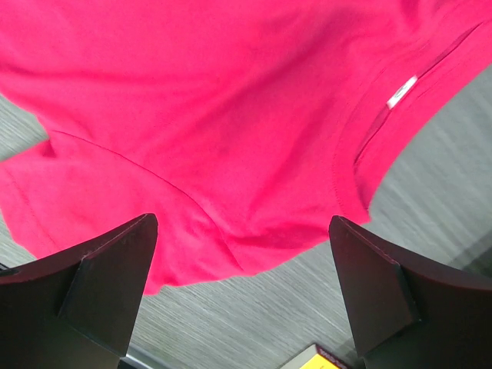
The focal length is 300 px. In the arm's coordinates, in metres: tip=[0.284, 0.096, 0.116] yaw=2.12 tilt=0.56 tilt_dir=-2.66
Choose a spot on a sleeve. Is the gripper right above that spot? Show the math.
Sleeve: at (71, 190)
Where the gripper would land: (238, 169)
Error right in the image ≈ -0.136 m
Error up in the image ≈ -0.017 m
Image right, in the arm's axes = (cos(yaw), sin(yaw)) = (cos(2.12), sin(2.12)) = (-0.522, 0.853)
Image up, in the arm's axes = (-sin(yaw), cos(yaw)) = (-0.853, -0.522)
Move = error right × image right + error up × image up = -0.136 × (-0.522, 0.853) + (-0.017) × (-0.853, -0.522) = (0.085, -0.107) m
New position = tip + move = (0.284, 0.096) + (0.085, -0.107) = (0.369, -0.011) m
Distance to move = √(0.085² + (-0.107)²) = 0.137 m
Lined up (within 0.02 m)? 0.137 ≥ 0.02, so no
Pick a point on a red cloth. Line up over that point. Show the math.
Red cloth: at (236, 119)
Where the gripper would land: (238, 169)
Error right in the image ≈ -0.003 m
Error up in the image ≈ 0.039 m
Image right, in the arm's axes = (cos(yaw), sin(yaw)) = (cos(2.12), sin(2.12)) = (-0.522, 0.853)
Image up, in the arm's axes = (-sin(yaw), cos(yaw)) = (-0.853, -0.522)
Move = error right × image right + error up × image up = -0.003 × (-0.522, 0.853) + 0.039 × (-0.853, -0.522) = (-0.032, -0.023) m
New position = tip + move = (0.284, 0.096) + (-0.032, -0.023) = (0.252, 0.073) m
Distance to move = √((-0.032)² + (-0.023)²) = 0.039 m
Lined up already (within 0.02 m)? 0.039 ≥ 0.02, so no
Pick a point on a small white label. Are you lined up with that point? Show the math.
Small white label: at (402, 91)
Where the gripper would land: (238, 169)
Error right in the image ≈ 0.119 m
Error up in the image ≈ 0.061 m
Image right, in the arm's axes = (cos(yaw), sin(yaw)) = (cos(2.12), sin(2.12)) = (-0.522, 0.853)
Image up, in the arm's axes = (-sin(yaw), cos(yaw)) = (-0.853, -0.522)
Move = error right × image right + error up × image up = 0.119 × (-0.522, 0.853) + 0.061 × (-0.853, -0.522) = (-0.114, 0.070) m
New position = tip + move = (0.284, 0.096) + (-0.114, 0.070) = (0.170, 0.166) m
Distance to move = √((-0.114)² + 0.070²) = 0.134 m
Lined up (within 0.02 m)? 0.134 ≥ 0.02, so no
